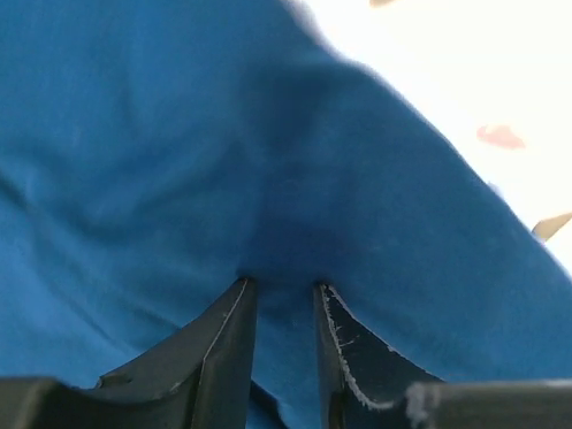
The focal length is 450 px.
Operator: What's the camera depth reading for the point at (399, 384) (centimeters)? Answer in JSON.
Robot: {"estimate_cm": 6.7}
Operator: distance the point at (97, 133) and the point at (138, 171)
Report lengths in centimeters. Answer in JSON.
Robot: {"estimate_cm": 1.8}
Operator: From where this photo was taken, how far away is the point at (138, 171) (centimeters)? Answer in JSON.
Robot: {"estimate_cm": 15.2}
Operator: How much distance separates the camera from the point at (261, 186) (centimeters)? Answer in JSON.
Robot: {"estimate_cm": 15.3}
Operator: How far away does the point at (97, 133) sit from the point where this was shot (centimeters)? Answer in JSON.
Robot: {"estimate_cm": 15.1}
Operator: Give me the range from the camera to the point at (465, 119). Report lengths in centimeters. Answer in JSON.
Robot: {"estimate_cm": 12.4}
Operator: I'm wondering how far the point at (399, 384) is from the point at (251, 229). Report lengths in centimeters. Answer in JSON.
Robot: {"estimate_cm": 9.7}
